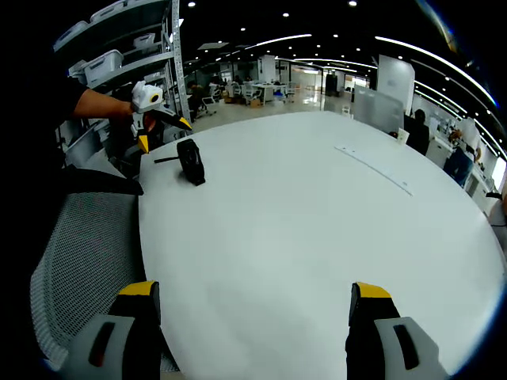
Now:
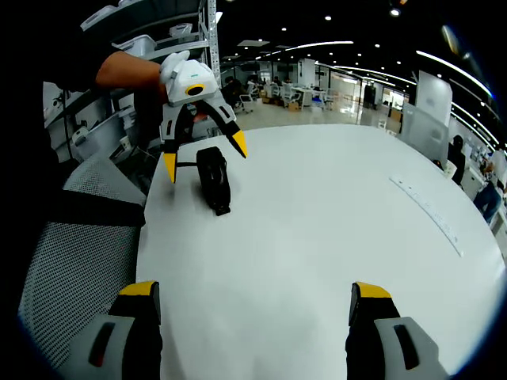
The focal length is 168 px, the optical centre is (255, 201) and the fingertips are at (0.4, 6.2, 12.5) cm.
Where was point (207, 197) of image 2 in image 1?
[187, 174]
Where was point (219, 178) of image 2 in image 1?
[195, 159]
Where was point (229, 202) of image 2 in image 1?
[204, 175]
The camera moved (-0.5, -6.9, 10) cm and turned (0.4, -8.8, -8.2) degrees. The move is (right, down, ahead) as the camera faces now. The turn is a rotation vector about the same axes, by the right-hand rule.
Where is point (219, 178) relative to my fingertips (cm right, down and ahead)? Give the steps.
Same point in image 1: (195, 159)
Lens distortion: too large to triangulate
Estimated depth ≈ 26.5 cm
Right of the camera = (x − centre x) × depth ÷ focal length = (219 − 255) × 26.5 ÷ 168 = -5.7 cm
Down from the camera = (y − centre y) × depth ÷ focal length = (178 − 201) × 26.5 ÷ 168 = -3.6 cm
From the fingertips = (right, down, depth) − fingertips = (-5.7, -3.6, 26.5) − (0.4, 6.2, 12.5) = (-6.1, -9.8, 14.0) cm
Between the fingers? no
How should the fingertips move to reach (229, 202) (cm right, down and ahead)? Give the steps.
Same point in image 1: (204, 175)
Lens distortion: small
With the camera's turn undone = (204, 175) rotated by (-0.4, 8.8, 8.2) degrees = (235, 172)
Shift in y = 172 − 202 = -30 px
Pixels from centre = 172 − 201 = -29 px
Depth = (focal length × move down − pixels from centre × move ahead) ÷ shift = (168 × (-6.9) − (-29) × 10) ÷ (-30) = (-1159.2 − (-290)) ÷ (-30) = -869.2 ÷ (-30) = 29.0 cm
Right of the camera ≈ -4.4 cm
Down from the camera ≈ 0.3 cm
From the fingertips = (right, down, depth) − fingertips = (-4.4, 0.3, 29.0) − (0.4, 6.2, 12.5) = (-4.8, -5.9, 16.5) cm
Between the fingers? no
